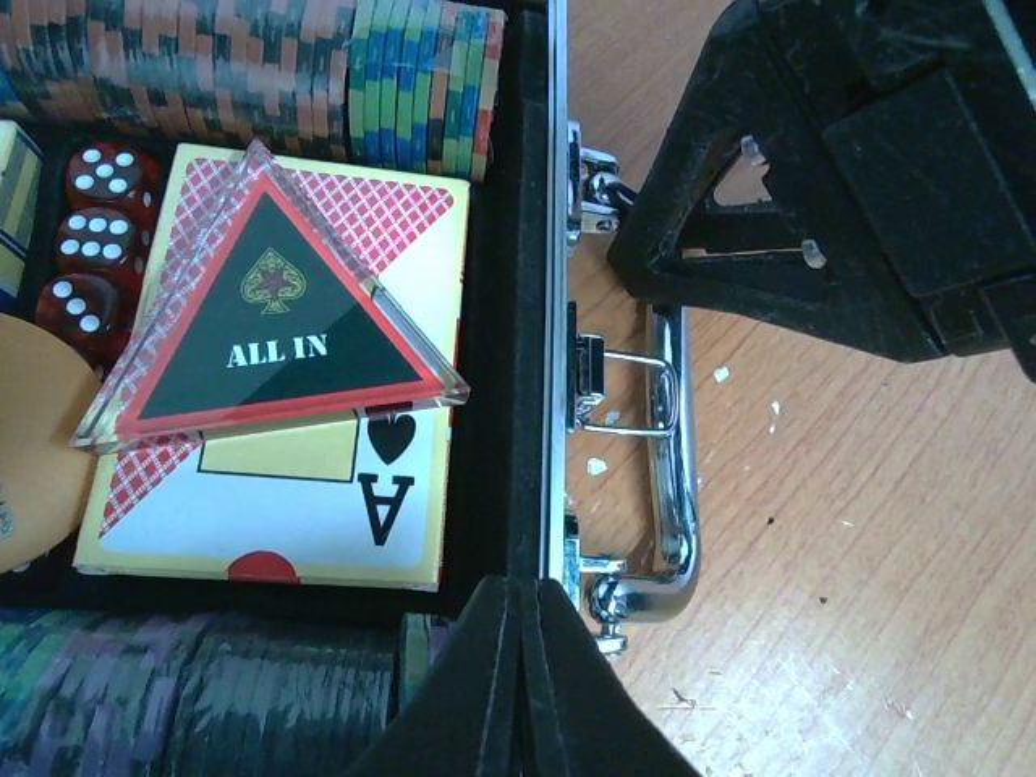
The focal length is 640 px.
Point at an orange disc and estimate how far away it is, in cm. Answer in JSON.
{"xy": [29, 437], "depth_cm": 11.4}
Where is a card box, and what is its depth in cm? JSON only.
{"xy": [308, 502], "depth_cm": 11.9}
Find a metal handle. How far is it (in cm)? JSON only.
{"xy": [677, 470], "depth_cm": 15.4}
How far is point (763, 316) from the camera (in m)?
0.133
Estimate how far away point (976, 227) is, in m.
0.076
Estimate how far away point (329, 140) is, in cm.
14.2
